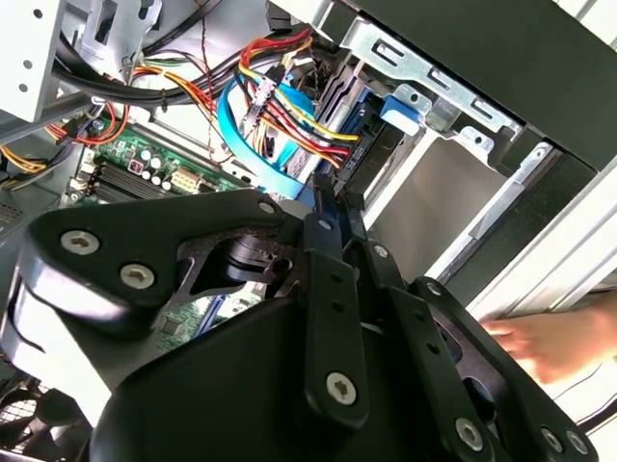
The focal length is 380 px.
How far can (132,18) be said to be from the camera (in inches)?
9.35

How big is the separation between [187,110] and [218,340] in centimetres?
28.9

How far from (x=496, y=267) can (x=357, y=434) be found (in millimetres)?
151

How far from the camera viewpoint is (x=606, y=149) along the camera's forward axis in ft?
0.523

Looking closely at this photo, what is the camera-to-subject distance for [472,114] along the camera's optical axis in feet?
0.519

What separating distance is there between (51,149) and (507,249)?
0.362 m

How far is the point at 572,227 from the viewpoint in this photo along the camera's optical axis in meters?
0.381

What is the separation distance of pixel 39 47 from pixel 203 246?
0.412 feet

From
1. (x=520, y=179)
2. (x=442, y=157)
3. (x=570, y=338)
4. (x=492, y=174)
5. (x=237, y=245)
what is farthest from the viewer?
(x=570, y=338)

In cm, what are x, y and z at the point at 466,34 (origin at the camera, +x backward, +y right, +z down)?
(-13.9, 5.8, -7.2)

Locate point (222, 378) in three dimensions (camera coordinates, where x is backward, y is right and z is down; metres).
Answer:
(-0.064, -0.014, 0.025)

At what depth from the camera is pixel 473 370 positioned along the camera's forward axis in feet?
0.330

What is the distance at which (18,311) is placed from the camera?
7.0 centimetres

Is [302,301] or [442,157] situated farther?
[442,157]

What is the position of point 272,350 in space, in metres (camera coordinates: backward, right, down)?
(-0.073, -0.007, 0.023)

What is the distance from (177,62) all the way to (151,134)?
0.070 m

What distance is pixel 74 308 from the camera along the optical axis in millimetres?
65

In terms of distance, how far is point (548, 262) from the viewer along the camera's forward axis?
401mm

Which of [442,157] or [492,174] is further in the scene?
[442,157]

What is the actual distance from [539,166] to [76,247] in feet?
0.588

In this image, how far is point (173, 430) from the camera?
0.174ft

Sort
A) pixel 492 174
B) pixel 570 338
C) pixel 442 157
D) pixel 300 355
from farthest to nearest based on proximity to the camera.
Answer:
pixel 570 338 > pixel 442 157 > pixel 492 174 > pixel 300 355

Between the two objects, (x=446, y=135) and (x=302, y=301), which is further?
(x=446, y=135)
